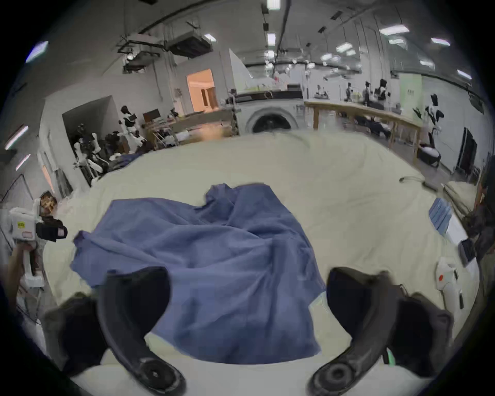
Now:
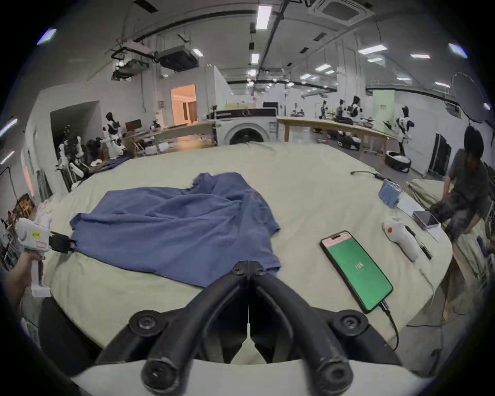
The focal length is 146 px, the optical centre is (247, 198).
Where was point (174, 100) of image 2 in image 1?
[191, 86]
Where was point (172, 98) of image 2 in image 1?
[189, 85]
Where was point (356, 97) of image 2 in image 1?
[382, 80]
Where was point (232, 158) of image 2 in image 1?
[257, 153]
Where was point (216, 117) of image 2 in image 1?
[235, 102]
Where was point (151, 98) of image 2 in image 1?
[166, 86]
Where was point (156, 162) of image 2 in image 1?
[169, 158]
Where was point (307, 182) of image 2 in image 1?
[356, 195]
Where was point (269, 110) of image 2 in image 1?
[294, 92]
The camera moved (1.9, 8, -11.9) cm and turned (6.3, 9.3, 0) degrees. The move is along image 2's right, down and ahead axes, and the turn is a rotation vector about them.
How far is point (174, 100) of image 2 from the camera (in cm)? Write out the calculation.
Match in image 1: (191, 86)
Lens distortion: too large to triangulate
Depth by eye ≈ 483.2 cm
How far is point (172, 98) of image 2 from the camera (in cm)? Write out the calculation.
Match in image 1: (189, 85)
Lens distortion: too large to triangulate
Depth by eye ≈ 475.4 cm
